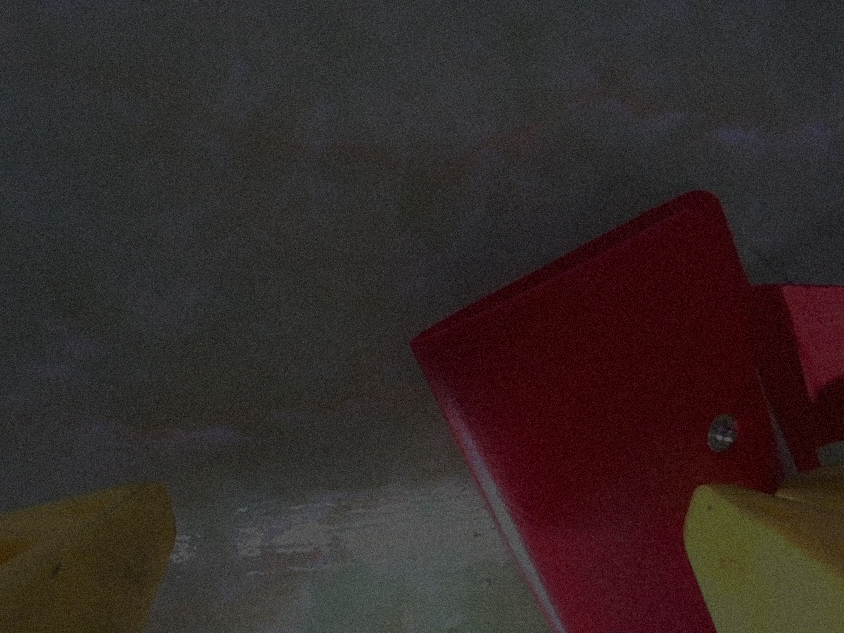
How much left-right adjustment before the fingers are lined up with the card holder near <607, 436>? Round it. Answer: 4 cm to the right.
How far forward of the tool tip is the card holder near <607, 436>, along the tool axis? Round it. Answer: 2 cm.
